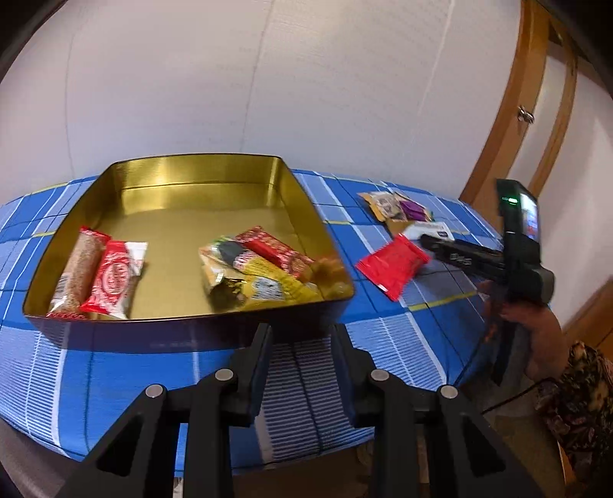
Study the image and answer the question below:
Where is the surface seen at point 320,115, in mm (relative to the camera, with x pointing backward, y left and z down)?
(-398, -37, -300)

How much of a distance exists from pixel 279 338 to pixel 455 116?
0.706 m

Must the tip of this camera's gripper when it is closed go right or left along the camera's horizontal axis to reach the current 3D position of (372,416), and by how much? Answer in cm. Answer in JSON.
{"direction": "right", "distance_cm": 2.4}

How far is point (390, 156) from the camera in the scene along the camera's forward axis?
0.511 m

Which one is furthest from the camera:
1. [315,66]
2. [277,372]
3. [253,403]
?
[315,66]

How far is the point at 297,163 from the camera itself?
18.32 inches

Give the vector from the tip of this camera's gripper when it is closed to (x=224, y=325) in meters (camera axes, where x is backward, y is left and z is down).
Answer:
(-0.005, 0.048, 0.002)

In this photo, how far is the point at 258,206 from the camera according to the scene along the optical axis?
12.19 inches

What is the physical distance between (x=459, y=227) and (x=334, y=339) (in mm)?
504

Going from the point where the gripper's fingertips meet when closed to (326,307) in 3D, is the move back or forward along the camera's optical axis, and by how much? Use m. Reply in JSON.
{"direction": "forward", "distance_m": 0.024}

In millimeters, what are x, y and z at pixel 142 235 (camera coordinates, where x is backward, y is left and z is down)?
(-224, 185, -36)

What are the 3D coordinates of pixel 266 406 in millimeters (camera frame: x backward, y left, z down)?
(-136, 24, 95)

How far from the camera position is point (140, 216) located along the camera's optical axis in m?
0.246

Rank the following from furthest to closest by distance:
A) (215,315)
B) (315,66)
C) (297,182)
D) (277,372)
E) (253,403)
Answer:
(315,66)
(297,182)
(277,372)
(215,315)
(253,403)

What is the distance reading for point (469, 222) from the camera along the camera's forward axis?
497 mm

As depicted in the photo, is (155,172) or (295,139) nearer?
(155,172)

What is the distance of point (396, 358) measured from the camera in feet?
0.609

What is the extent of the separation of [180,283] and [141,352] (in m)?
0.077

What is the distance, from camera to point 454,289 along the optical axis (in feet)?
0.908

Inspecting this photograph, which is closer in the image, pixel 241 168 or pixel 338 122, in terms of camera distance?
pixel 241 168

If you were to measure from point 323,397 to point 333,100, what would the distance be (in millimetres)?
484

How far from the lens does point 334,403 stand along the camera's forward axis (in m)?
0.147

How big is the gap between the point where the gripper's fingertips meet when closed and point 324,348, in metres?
0.062

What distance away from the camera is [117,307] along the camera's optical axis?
0.458ft

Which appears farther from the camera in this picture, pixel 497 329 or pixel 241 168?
pixel 241 168

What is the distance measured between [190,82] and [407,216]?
0.447 m

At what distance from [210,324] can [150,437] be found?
90 millimetres
